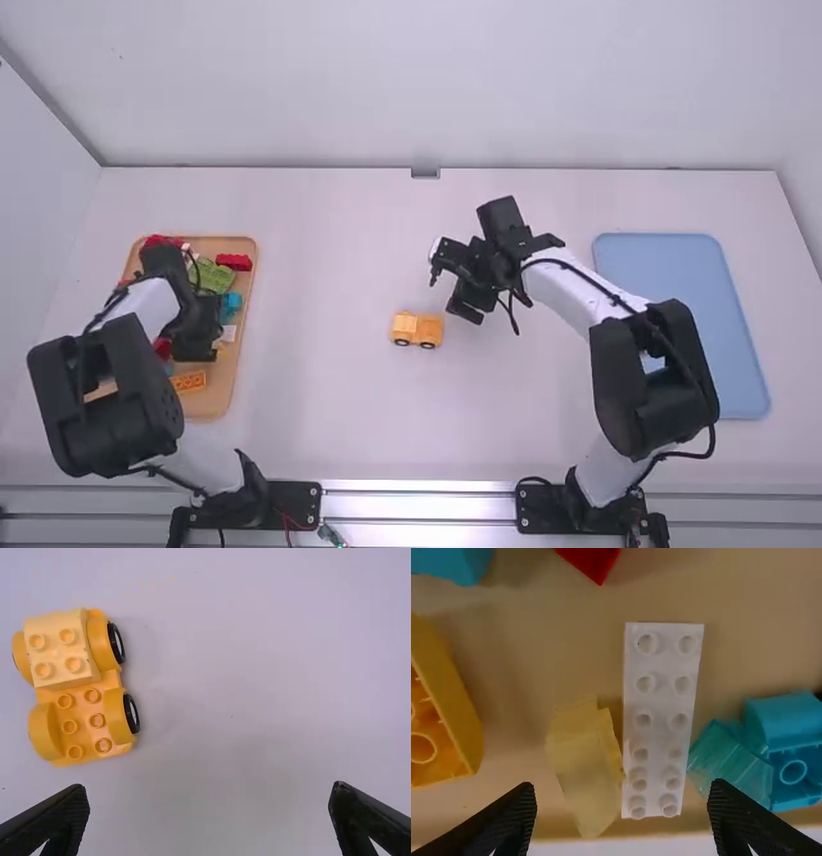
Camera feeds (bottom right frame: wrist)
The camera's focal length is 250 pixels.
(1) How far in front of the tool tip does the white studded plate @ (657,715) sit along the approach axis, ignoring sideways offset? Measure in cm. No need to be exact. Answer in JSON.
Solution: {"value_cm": 3}
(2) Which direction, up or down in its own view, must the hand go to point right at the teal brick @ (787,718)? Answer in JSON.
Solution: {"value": "up"}
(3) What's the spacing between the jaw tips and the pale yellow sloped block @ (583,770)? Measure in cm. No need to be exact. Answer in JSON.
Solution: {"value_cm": 2}
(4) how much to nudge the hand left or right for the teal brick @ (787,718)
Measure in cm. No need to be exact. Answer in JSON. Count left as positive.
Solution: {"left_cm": -7}
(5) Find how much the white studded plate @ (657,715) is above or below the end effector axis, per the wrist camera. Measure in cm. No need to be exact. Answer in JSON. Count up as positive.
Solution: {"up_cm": 2}
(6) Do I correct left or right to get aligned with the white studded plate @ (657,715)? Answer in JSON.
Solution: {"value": "right"}
